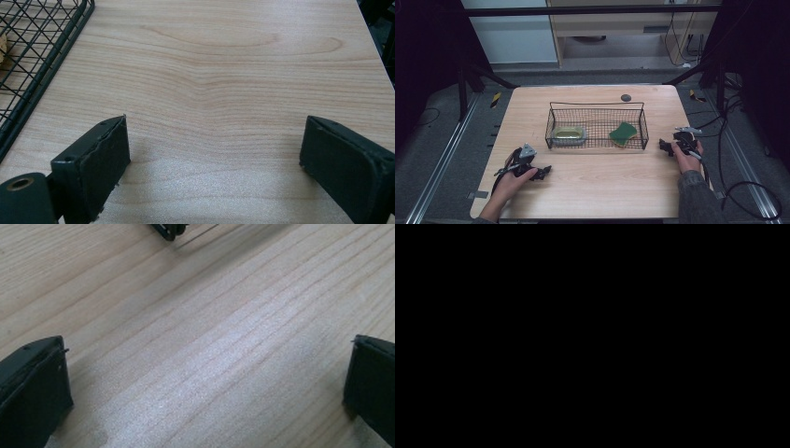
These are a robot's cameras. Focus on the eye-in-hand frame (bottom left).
depth to pixel (30, 424): 63 millimetres
pixel (166, 305) depth (from camera): 113 millimetres
pixel (385, 249) camera depth: 133 millimetres
real distance pixel (392, 430) to pixel (130, 303): 94 millimetres
